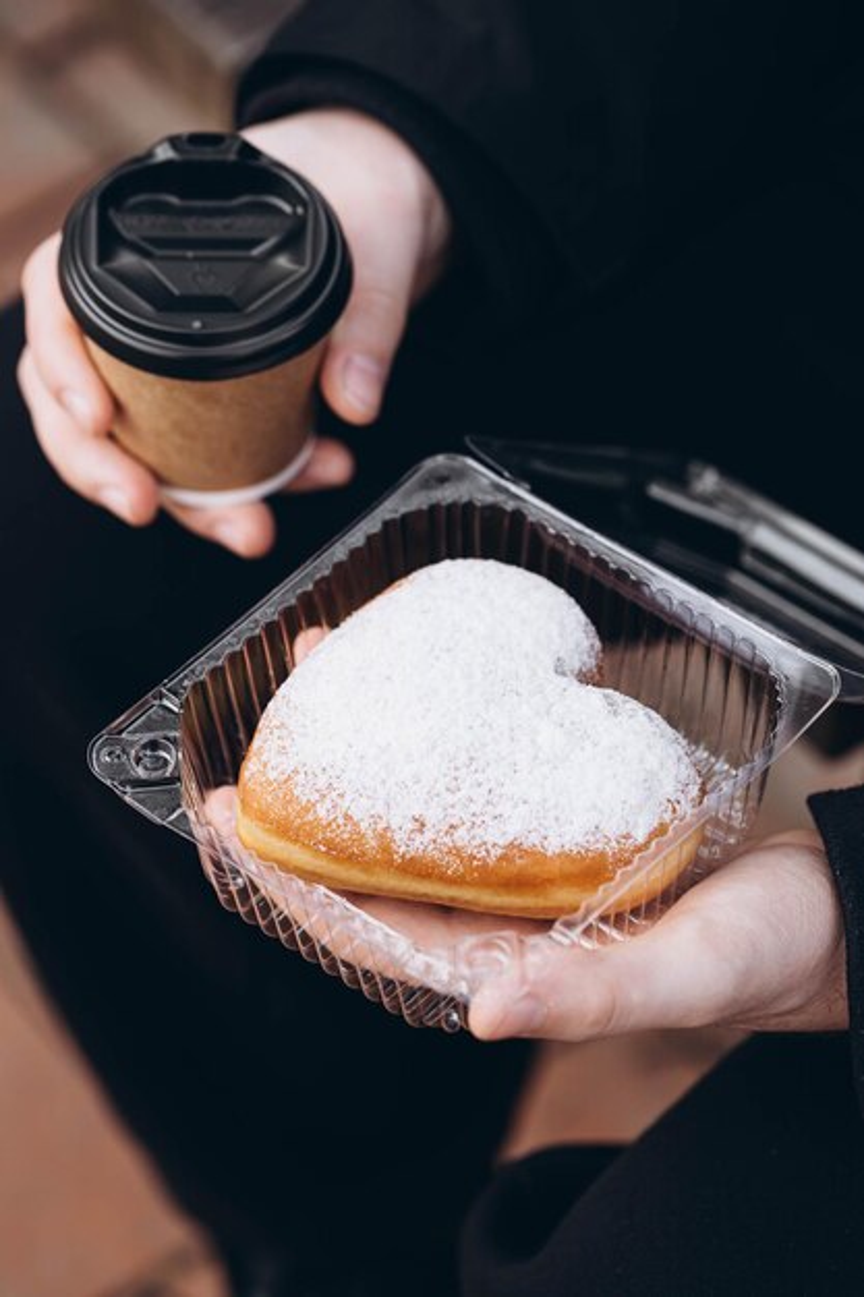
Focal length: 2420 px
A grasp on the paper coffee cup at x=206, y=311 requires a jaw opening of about 2.7 in.
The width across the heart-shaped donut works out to 4.0 in.
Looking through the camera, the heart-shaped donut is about 21.9 in away.
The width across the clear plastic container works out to 4.8 in.
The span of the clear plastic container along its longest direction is 6.9 in.
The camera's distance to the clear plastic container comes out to 24.3 in.
